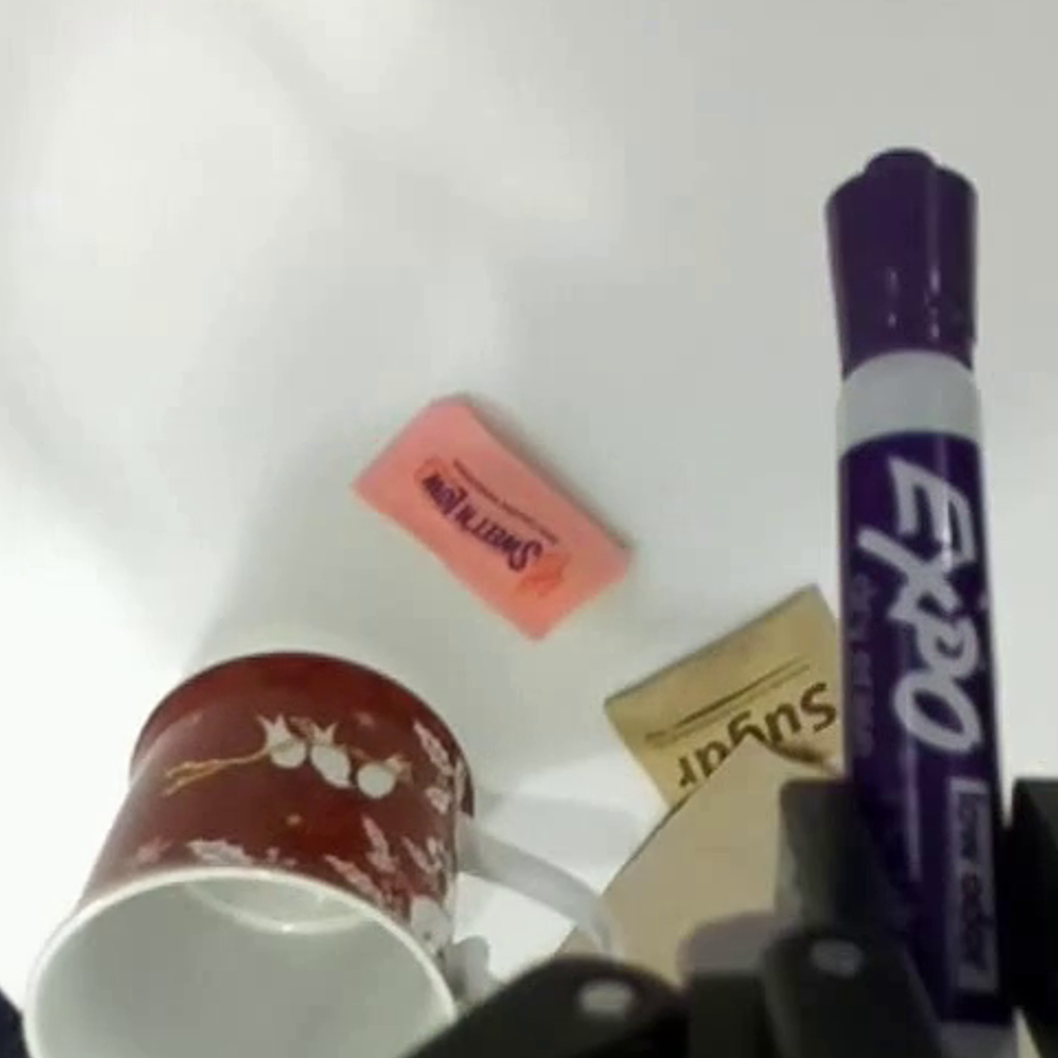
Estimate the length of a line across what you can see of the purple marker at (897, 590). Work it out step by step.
Real span ≈ 1.6 cm
Endpoints: (841, 593), (988, 586)
Span in pixels = √((988 - 841)² + (593 - 586)²) = 147 px
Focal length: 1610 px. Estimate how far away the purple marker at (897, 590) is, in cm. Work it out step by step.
Depth = focal length · real span / span in pixels = 1610 · 1.6 / 147 = 17.5 cm
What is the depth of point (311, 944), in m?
0.43
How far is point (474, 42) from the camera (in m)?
0.33
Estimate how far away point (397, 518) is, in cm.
38.8
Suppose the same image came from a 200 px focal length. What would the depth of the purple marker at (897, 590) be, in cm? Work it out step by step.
Depth = focal length · real span / span in pixels = 200 · 1.6 / 147 = 2.2 cm
